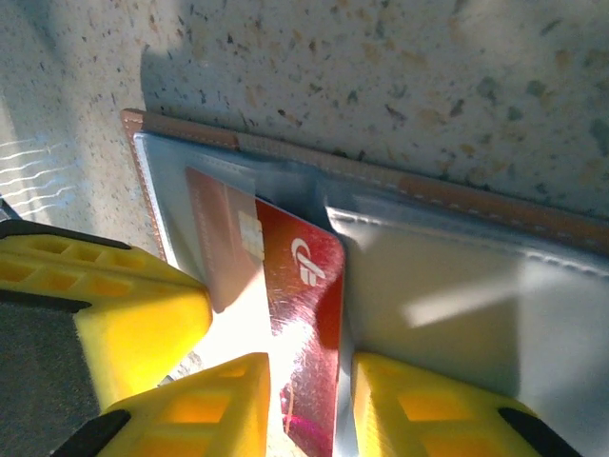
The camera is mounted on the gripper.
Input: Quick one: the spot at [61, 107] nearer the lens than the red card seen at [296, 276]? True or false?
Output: false
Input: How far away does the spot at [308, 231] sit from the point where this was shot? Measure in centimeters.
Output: 7.6 centimeters
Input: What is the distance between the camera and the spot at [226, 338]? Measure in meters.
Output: 0.129 meters
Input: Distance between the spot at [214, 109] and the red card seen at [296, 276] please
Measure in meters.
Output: 0.049 meters
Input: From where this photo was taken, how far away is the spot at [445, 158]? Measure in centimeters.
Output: 6.0 centimeters
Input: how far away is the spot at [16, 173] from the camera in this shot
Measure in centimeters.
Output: 34.5 centimeters
